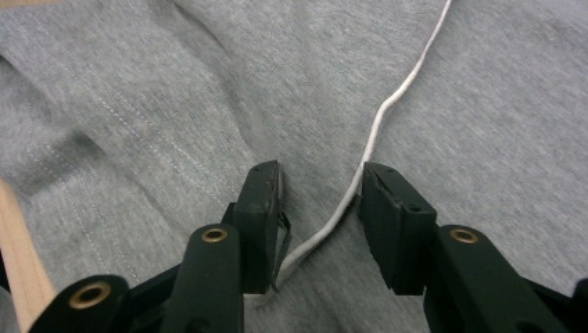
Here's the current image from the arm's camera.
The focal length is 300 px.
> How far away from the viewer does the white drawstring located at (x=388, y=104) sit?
approx. 0.128 m
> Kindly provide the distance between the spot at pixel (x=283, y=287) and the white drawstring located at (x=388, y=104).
approx. 0.085 m
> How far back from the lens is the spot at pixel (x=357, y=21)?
approx. 0.148 m
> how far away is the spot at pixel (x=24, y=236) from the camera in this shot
approx. 0.111 m
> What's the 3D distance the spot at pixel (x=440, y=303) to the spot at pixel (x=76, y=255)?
approx. 0.116 m
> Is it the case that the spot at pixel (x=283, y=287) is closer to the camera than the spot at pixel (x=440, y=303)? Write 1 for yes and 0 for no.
0
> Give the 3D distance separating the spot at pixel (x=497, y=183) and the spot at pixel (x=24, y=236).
approx. 0.177 m
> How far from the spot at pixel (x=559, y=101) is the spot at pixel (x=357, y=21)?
approx. 0.094 m
